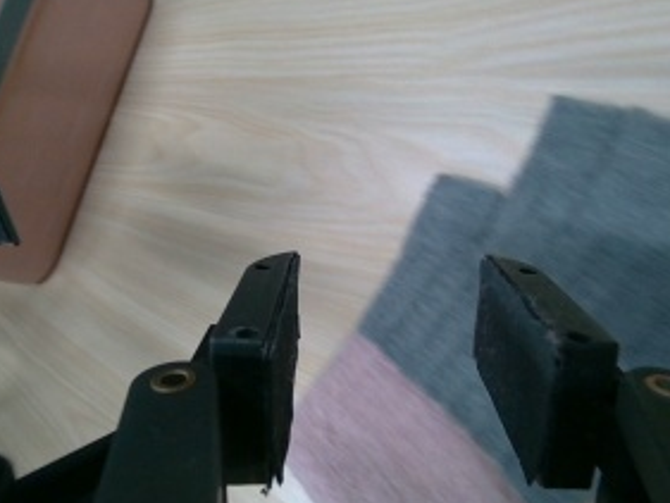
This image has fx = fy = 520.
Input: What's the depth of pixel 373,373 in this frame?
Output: 17.1 cm
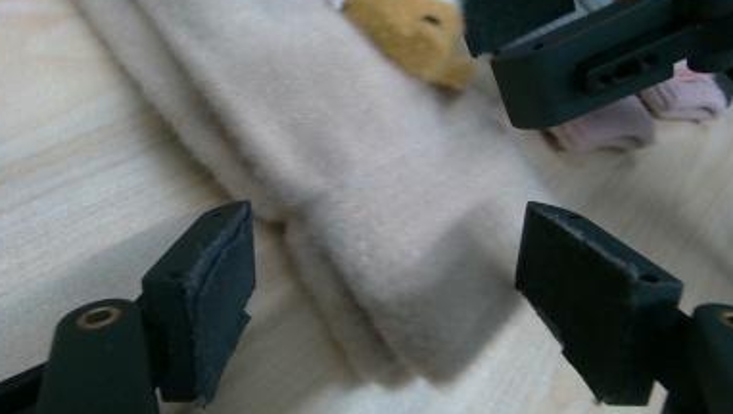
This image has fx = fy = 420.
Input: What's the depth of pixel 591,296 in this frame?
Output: 7.7 cm
